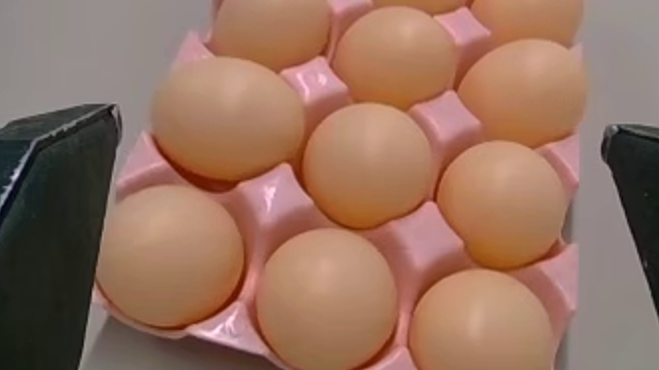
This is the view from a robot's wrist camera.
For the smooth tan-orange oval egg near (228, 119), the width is 5 cm.
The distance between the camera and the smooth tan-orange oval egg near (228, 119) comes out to 24 cm.
